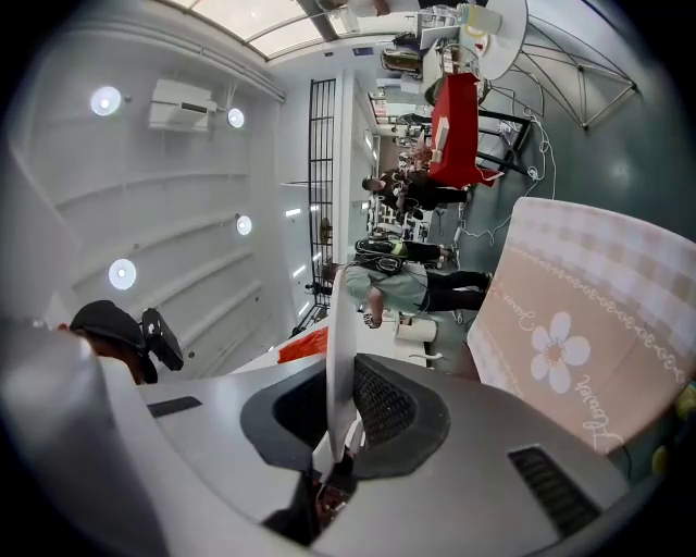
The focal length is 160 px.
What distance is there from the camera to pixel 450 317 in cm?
218.7

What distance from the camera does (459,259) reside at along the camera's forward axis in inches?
86.12

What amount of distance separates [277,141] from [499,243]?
6.497 meters

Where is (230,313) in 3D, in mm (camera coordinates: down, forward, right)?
(1536, 5281, -4497)

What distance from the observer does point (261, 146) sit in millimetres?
4444

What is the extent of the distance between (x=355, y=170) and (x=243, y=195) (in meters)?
4.009

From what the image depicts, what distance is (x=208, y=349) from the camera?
4.385 m

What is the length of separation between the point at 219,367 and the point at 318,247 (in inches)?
234.82

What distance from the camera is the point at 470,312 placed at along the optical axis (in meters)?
1.646

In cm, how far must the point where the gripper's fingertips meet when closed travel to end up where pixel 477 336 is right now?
73.3

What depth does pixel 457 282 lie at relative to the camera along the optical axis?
140.3 centimetres

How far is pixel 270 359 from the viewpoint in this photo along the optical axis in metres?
2.636

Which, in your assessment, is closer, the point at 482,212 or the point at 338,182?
the point at 482,212

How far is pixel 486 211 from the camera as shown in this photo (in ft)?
4.894

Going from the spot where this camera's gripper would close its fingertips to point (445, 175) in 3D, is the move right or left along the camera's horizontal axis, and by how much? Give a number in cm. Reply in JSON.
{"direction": "right", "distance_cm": 82.4}

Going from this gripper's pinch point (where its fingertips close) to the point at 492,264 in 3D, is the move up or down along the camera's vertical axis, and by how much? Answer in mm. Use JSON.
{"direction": "up", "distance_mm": 133}

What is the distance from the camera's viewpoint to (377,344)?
9.416 ft

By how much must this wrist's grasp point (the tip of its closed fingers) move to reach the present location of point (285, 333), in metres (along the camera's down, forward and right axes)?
(3.176, 8.043, -3.433)

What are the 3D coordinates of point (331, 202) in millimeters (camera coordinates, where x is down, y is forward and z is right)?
(-2163, 4835, -583)

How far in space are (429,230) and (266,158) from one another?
587.9 centimetres

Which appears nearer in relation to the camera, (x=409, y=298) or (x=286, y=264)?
(x=409, y=298)

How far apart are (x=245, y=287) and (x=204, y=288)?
168.0 centimetres

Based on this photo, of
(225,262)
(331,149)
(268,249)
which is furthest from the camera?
(268,249)

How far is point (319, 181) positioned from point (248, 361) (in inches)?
308.14

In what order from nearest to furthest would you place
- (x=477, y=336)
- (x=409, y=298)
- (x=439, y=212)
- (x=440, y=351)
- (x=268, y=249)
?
(x=477, y=336)
(x=409, y=298)
(x=440, y=351)
(x=439, y=212)
(x=268, y=249)

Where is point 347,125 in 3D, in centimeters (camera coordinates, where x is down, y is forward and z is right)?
(-397.8, 356.9, -7.0)

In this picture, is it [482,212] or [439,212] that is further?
[439,212]
